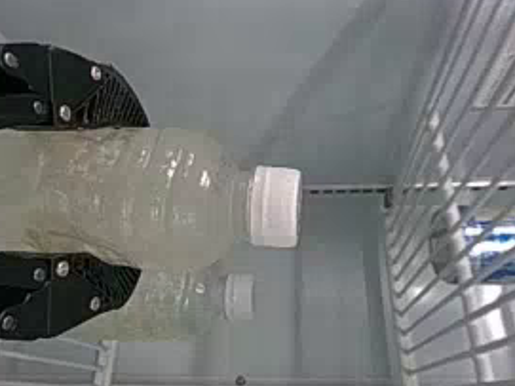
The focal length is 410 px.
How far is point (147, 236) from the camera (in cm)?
13.9
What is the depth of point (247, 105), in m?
0.322
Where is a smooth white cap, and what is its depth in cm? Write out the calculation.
Position in the image: (276, 196)
Edge pixels: (271, 247), (277, 167)
Span in the image = sqrt((277 - 271)^2 + (247 - 167)^2) = 80 px
True span: about 3.0 cm
Distance from the camera = focal length * true span / span in the image = 410 * 3.0 / 80 = 15.4 cm
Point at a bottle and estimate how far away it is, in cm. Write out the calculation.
Position in the image: (135, 194)
Edge pixels: (113, 263), (120, 130)
Span in the image = sqrt((120 - 113)^2 + (263 - 130)^2) = 133 px
True span: about 4.7 cm
Distance from the camera = focal length * true span / span in the image = 410 * 4.7 / 133 = 14.5 cm
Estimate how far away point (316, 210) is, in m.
0.472
